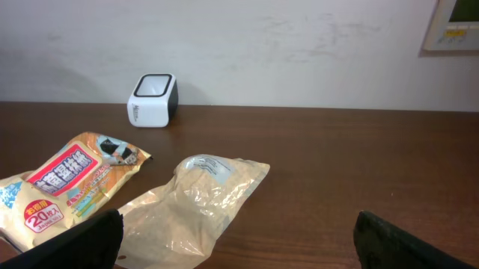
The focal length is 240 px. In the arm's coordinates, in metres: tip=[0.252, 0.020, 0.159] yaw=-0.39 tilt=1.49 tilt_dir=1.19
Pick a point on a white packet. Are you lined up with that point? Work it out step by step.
White packet: at (177, 219)
Going straight down, the gripper lands: below the picture
Error right in the picture ≈ -0.076 m
Error up in the picture ≈ 0.133 m
Picture right, in the arm's axes = (cos(yaw), sin(yaw)) = (cos(-0.39), sin(-0.39)) = (0.925, -0.380)
Picture up, in the arm's axes = (-sin(yaw), cos(yaw)) = (0.380, 0.925)
Move = error right × picture right + error up × picture up = -0.076 × (0.925, -0.380) + 0.133 × (0.380, 0.925) = (-0.020, 0.152) m
New position = tip + move = (0.252, 0.020) + (-0.020, 0.152) = (0.232, 0.172) m
Distance to move = √((-0.020)² + 0.152²) = 0.153 m
Lined up (within 0.02 m)? 0.153 ≥ 0.02, so no
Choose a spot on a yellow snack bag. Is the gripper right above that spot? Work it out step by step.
Yellow snack bag: at (54, 195)
Going straight down, the gripper lands: below the picture
Error right in the picture ≈ -0.235 m
Error up in the picture ≈ 0.158 m
Picture right, in the arm's axes = (cos(yaw), sin(yaw)) = (cos(-0.39), sin(-0.39)) = (0.925, -0.380)
Picture up, in the arm's axes = (-sin(yaw), cos(yaw)) = (0.380, 0.925)
Move = error right × picture right + error up × picture up = -0.235 × (0.925, -0.380) + 0.158 × (0.380, 0.925) = (-0.157, 0.235) m
New position = tip + move = (0.252, 0.020) + (-0.157, 0.235) = (0.095, 0.255) m
Distance to move = √((-0.157)² + 0.235²) = 0.283 m
Lined up (within 0.02 m)? 0.283 ≥ 0.02, so no
